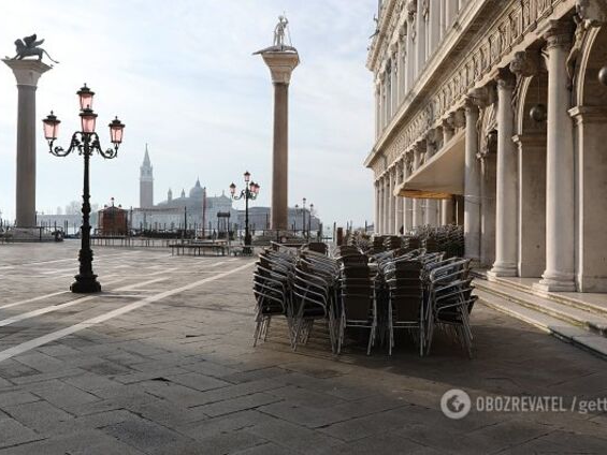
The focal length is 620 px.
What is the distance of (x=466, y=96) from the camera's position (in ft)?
48.2

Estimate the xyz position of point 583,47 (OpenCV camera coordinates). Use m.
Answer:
(4.08, -2.62, 8.92)

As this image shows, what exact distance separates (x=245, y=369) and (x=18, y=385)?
1.75 meters

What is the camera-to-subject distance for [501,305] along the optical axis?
8.96 meters

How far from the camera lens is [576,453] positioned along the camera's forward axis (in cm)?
335

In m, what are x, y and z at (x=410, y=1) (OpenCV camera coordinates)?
(4.82, -10.15, 27.62)

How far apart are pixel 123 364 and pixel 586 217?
6.81 metres

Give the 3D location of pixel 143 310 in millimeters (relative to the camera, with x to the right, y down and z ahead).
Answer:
(-2355, 1225, 9114)

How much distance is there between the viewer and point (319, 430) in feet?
12.2

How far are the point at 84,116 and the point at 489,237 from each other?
9155mm

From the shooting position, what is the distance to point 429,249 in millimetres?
12923

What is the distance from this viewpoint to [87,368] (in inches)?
208

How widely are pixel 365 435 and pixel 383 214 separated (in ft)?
123

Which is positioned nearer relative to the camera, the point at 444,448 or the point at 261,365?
the point at 444,448

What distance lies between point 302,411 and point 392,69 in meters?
34.5

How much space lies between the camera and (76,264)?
19.8 meters

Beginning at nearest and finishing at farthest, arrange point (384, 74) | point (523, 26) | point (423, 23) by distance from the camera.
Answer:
point (523, 26) < point (423, 23) < point (384, 74)

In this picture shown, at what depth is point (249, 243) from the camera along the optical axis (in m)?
32.6

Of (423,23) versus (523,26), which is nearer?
(523,26)

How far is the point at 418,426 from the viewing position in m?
3.78

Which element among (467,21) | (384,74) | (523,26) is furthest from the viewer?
(384,74)

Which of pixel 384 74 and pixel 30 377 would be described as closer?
pixel 30 377

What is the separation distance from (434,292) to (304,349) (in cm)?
140
